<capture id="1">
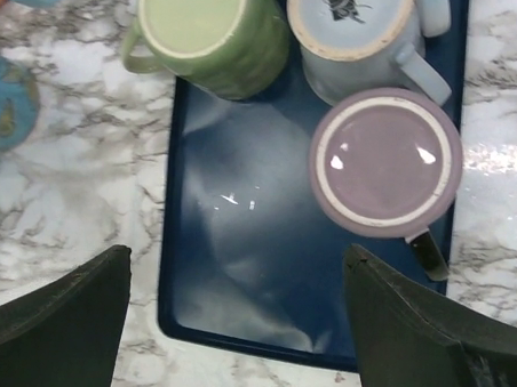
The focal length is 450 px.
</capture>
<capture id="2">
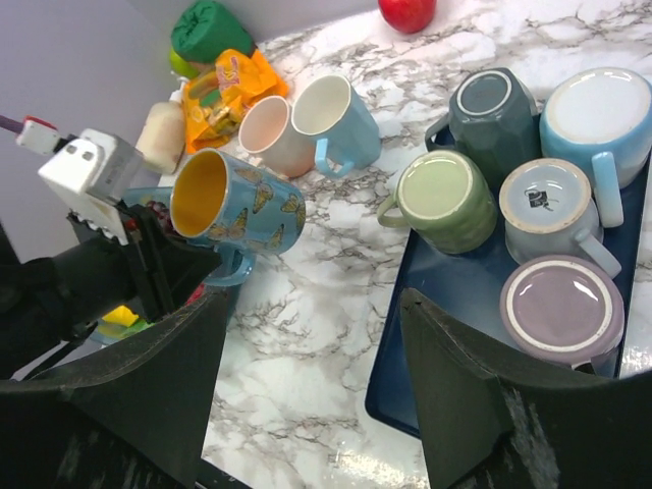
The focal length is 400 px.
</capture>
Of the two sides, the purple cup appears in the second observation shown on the right.
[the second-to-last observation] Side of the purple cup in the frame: right.
